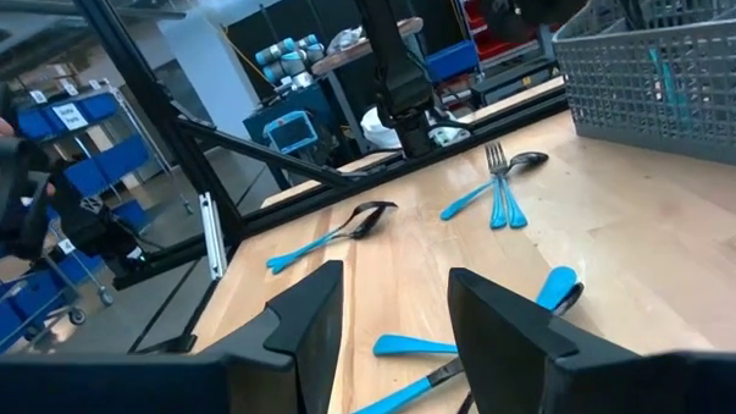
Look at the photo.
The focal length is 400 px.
[request] Of the spot at pixel [370, 213] and the basket at [665, 69], is the latter farther from the camera? Reply YES or NO.
[reply] NO
[request] I need to know which is nearer the camera, the spot at pixel [432, 178] or the spot at pixel [131, 312].
[reply] spot at pixel [432, 178]
[request] Quick one: the spot at pixel [70, 282] or the spot at pixel [217, 29], which is farther out from the camera?
[reply] spot at pixel [217, 29]
[request] Which is farther away in this picture, the spot at pixel [515, 211] or the spot at pixel [344, 84]?
[reply] spot at pixel [344, 84]
[request] What's the 3D distance the spot at pixel [370, 213] to the basket at [665, 69] (metres)? Leave out the unit.
[reply] 0.37
